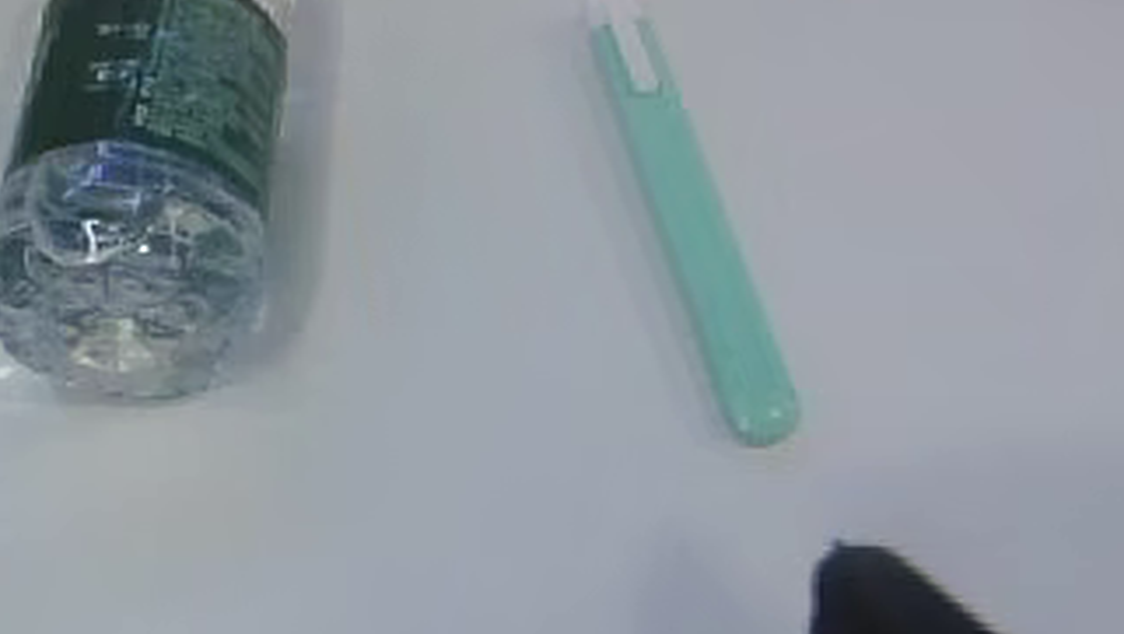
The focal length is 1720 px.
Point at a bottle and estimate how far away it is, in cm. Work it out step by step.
Pixel: (124, 250)
Edge pixels: (30, 80), (278, 106)
Apparent size = sqrt((278 - 30)^2 + (106 - 80)^2) = 249 px
Real size: about 5.6 cm
Distance = focal length * real size / apparent size = 1720 * 5.6 / 249 = 38.7 cm
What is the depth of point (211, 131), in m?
0.372
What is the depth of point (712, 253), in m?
0.390
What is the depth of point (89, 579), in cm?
37.0
